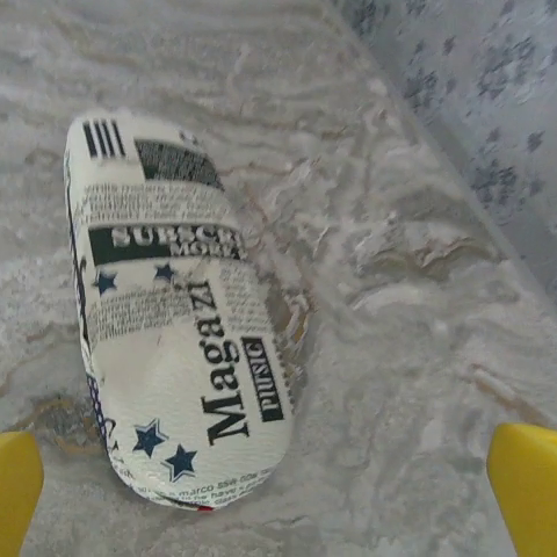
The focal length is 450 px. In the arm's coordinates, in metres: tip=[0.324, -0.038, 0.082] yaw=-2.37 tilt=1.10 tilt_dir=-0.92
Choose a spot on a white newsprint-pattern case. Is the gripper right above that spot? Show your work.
White newsprint-pattern case: pixel (176, 312)
Where the gripper would land: (231, 492)
Gap right in the picture ≈ -0.020 m
Gap up in the picture ≈ 0.047 m
Picture right, in the arm's axes = (cos(yaw), sin(yaw)) = (cos(-2.37), sin(-2.37)) = (-0.717, -0.697)
Picture up, in the arm's axes = (-sin(yaw), cos(yaw)) = (0.697, -0.717)
Move = gap right × picture right + gap up × picture up = -0.020 × (-0.717, -0.697) + 0.047 × (0.697, -0.717) = (0.047, -0.020) m
Target = tip + move = (0.324, -0.038) + (0.047, -0.020) = (0.371, -0.058) m
Length of the move = √(0.047² + (-0.020)²) = 0.051 m
Lined up (within 0.02 m)? 0.051 ≥ 0.02, so no
